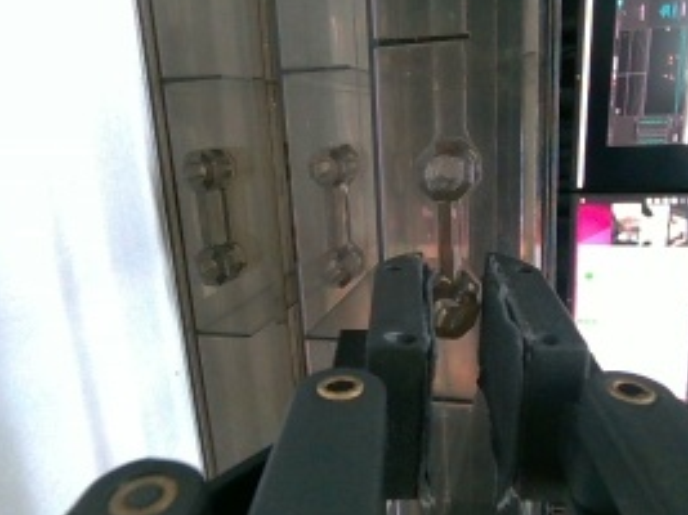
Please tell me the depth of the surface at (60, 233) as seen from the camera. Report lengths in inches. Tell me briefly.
I'd say 5.0 inches.
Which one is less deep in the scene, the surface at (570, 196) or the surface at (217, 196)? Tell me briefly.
The closer one is the surface at (217, 196).
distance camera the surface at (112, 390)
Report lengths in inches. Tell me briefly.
5.7 inches from the camera.
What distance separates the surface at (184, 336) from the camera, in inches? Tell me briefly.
6.7 inches from the camera.
